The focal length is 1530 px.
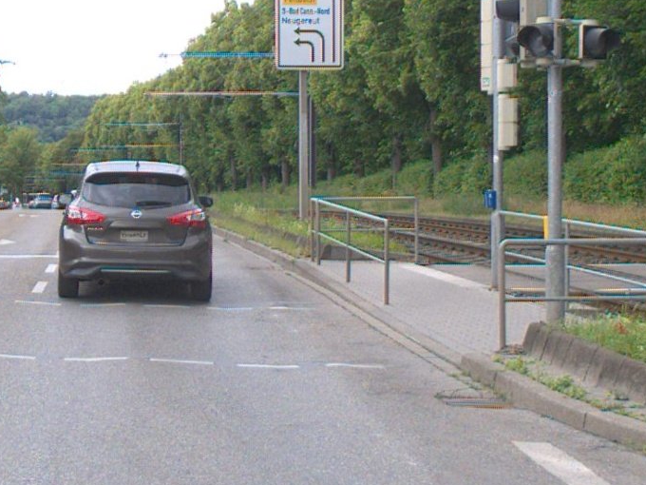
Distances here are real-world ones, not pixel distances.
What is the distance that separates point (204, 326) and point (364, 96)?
180 feet

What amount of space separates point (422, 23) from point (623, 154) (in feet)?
46.5

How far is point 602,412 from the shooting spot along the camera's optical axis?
9.89 m

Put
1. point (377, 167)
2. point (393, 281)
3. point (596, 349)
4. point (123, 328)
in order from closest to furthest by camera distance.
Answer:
point (596, 349) < point (123, 328) < point (393, 281) < point (377, 167)

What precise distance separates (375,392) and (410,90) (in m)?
51.1

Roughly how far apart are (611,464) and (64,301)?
9.42 m

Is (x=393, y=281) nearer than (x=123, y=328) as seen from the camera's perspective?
No

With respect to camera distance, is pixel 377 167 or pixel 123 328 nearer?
pixel 123 328

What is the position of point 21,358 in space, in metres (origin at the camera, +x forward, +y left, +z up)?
(11.98, 2.37, -0.88)

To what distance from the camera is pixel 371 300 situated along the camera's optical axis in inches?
687

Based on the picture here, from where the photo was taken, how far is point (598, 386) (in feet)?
35.3

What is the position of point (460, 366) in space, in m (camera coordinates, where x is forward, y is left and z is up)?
(12.64, -1.11, -0.95)

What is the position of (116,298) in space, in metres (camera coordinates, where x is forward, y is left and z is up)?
(17.85, 2.42, -0.62)

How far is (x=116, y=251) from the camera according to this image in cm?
1641

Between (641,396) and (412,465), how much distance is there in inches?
100

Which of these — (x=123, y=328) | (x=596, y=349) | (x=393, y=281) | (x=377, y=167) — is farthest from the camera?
(x=377, y=167)

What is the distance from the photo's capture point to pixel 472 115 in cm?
5645

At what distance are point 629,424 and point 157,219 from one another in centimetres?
792

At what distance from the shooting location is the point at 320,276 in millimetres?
20516

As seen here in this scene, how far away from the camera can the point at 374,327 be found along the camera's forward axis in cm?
1543

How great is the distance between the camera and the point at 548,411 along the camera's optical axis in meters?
10.6

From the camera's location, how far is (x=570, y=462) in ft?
28.4
